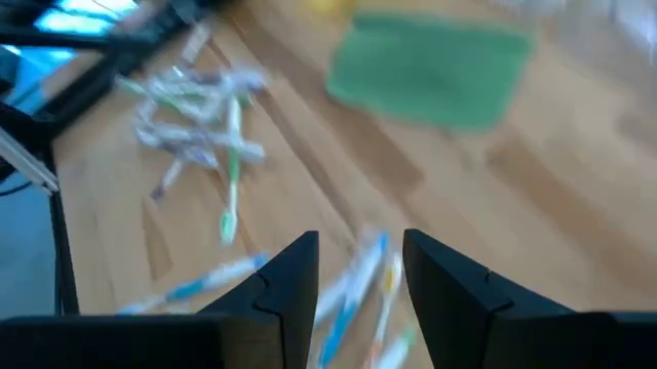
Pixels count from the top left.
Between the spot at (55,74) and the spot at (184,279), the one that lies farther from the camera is the spot at (55,74).
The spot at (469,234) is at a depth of 27.2 centimetres.
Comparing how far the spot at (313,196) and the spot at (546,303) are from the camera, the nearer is the spot at (546,303).
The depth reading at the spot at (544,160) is 27.4 centimetres.
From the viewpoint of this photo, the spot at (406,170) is 31.2 centimetres away.
